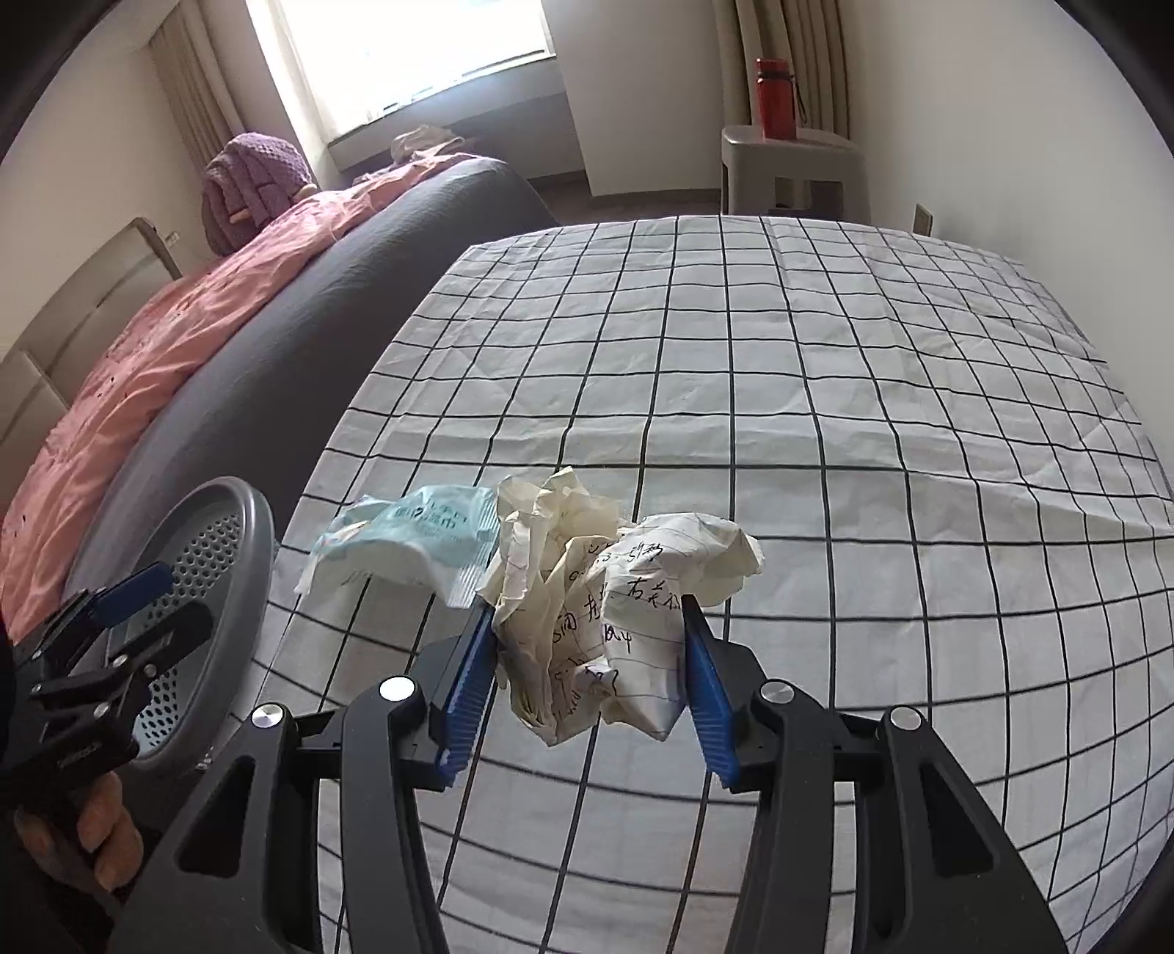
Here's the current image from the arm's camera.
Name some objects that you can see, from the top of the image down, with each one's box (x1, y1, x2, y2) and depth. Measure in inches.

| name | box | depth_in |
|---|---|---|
| gray plastic stool | [721, 125, 871, 225] | 24.8 |
| bed | [66, 159, 554, 592] | 17.5 |
| light blue plastic wrapper | [296, 485, 499, 608] | 7.8 |

